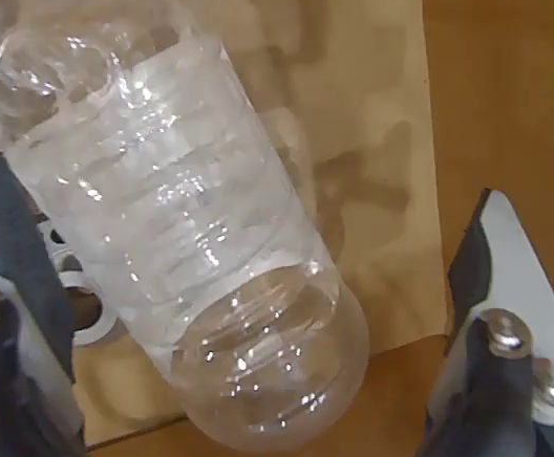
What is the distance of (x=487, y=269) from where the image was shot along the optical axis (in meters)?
0.10

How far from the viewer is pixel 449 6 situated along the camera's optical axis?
16.9 cm

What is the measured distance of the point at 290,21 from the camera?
17.1 centimetres

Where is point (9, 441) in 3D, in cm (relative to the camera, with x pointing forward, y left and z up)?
(6.8, 3.6, -2.9)

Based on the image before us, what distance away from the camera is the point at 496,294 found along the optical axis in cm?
9.6

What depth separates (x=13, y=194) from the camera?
4.16 inches

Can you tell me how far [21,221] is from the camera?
105mm

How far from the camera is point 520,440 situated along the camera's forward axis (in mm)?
74

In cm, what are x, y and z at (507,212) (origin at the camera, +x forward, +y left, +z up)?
(11.2, -5.1, 0.4)

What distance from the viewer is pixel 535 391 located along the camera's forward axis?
8.3 cm

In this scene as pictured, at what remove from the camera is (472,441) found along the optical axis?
72 mm
